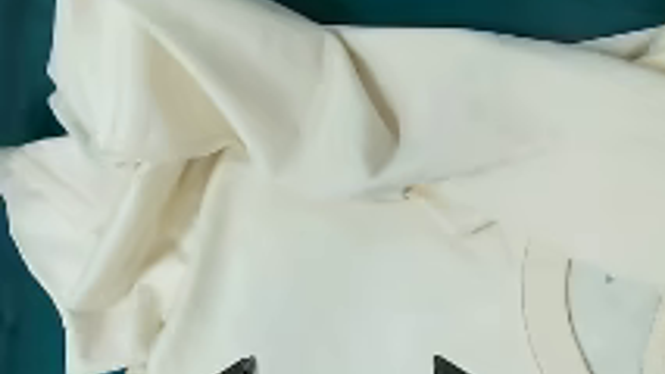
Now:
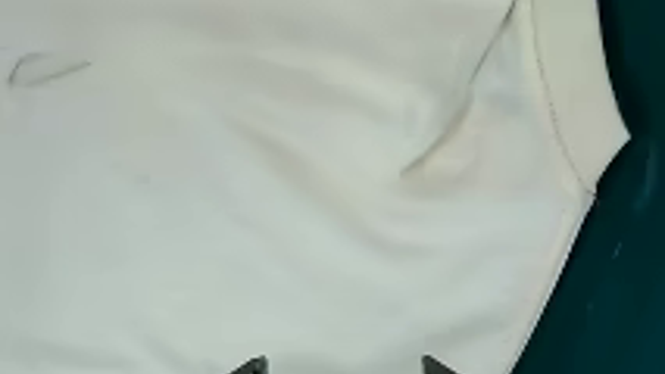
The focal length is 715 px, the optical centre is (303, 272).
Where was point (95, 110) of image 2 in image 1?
[435, 288]
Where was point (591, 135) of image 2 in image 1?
out of view
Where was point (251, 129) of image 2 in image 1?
[583, 351]
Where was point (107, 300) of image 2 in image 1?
out of view
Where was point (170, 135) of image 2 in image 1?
[499, 331]
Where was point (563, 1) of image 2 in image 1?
out of view
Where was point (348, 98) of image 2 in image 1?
out of view
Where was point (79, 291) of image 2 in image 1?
out of view
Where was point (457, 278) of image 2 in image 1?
out of view
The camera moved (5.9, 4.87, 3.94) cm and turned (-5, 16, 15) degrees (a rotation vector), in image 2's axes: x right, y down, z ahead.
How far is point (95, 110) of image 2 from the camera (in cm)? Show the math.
In image 1: (435, 288)
Lens distortion: small
Corrected for the turn = (435, 288) rotated by (5, -16, -15) degrees = (227, 218)
Parallax in x = 227 - 95 = 132 px
Pixels from centre = 227 - 303 = -76 px
Depth = (focal length * move right - pixels from centre * move ahead) / parallax = (715 * 5.9 - (-76) * 3.94) / 132 = (4218.5 - (-299.44)) / 132 = 4517.94 / 132 = 34.2 cm
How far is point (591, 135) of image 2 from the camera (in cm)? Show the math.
In image 1: out of view, so can't triangulate
Estimated depth ≈ 27.7 cm
